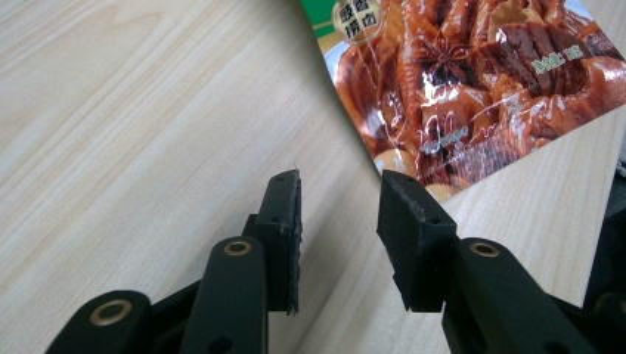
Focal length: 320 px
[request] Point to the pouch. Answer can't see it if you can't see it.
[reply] (x=473, y=81)
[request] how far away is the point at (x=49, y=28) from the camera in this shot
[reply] ~6.2 inches
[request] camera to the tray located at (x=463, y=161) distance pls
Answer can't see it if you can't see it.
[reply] can't see it
